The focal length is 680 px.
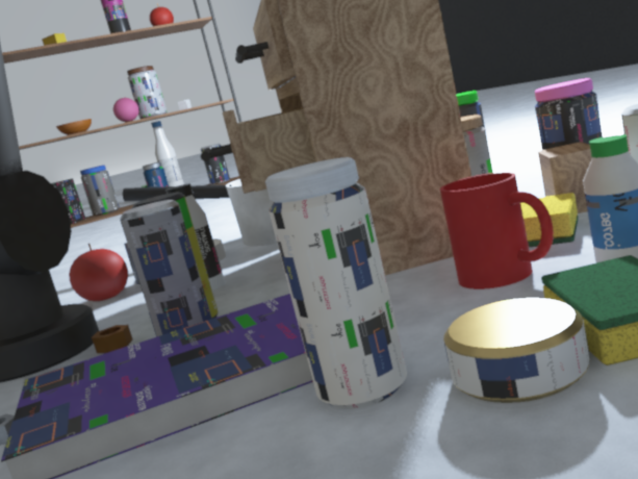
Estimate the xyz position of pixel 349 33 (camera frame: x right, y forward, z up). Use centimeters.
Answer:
(3.0, 66.2, 20.1)

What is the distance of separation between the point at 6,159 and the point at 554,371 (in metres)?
0.561

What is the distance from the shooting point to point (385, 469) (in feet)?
1.154

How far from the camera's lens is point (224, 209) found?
1.557 metres

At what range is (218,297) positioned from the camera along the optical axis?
0.790 meters

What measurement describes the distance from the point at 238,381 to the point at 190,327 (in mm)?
153

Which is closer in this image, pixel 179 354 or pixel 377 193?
pixel 179 354

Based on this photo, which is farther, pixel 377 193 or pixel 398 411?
pixel 377 193

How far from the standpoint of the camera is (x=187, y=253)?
61.9 centimetres

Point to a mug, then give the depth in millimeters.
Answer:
[492,230], 574 millimeters

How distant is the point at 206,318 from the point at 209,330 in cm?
4.6

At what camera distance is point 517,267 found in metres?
0.584

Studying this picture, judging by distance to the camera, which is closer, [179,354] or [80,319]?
[179,354]

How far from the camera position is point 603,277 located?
461 mm

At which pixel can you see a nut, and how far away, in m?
(112,338), 0.677 m

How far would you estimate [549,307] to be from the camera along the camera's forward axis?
41.8cm

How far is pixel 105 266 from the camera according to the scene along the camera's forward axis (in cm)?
89.0

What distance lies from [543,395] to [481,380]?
36 mm

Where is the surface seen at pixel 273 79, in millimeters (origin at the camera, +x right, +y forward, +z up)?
(-54, 808, 189)

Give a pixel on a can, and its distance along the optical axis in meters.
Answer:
(166, 266), 0.605 meters
